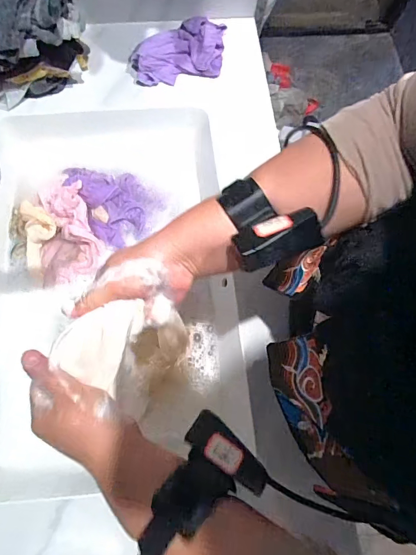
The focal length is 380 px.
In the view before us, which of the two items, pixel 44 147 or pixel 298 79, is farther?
pixel 298 79

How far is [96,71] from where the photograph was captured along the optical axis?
1.967 ft

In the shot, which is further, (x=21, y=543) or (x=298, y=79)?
(x=298, y=79)

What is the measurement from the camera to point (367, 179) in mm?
326

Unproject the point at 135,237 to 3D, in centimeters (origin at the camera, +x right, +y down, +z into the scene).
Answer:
(-11.6, -6.4, 58.9)

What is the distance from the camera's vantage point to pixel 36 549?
16.61 inches

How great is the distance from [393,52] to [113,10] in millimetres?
1554

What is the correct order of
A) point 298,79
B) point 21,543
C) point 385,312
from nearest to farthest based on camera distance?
point 385,312, point 21,543, point 298,79

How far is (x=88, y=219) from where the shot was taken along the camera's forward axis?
1.902ft

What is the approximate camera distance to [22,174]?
24.28 inches

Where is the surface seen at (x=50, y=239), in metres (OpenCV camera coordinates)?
(-0.247, -0.060, 0.574)

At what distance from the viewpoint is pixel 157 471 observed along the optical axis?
0.302 metres

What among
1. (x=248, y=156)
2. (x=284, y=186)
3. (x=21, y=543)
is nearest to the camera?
(x=284, y=186)

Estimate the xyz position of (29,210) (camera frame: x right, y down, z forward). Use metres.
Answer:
(-0.282, -0.106, 0.575)

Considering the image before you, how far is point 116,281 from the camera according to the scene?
32.8cm

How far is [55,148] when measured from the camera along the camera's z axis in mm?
618

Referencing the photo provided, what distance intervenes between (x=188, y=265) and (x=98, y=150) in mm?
400

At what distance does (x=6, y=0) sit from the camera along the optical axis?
0.465 metres

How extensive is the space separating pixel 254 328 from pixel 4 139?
48.9cm

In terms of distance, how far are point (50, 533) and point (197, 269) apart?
0.346 metres

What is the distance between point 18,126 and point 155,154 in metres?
0.225

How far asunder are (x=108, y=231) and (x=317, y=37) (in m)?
1.640

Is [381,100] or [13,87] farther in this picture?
[13,87]
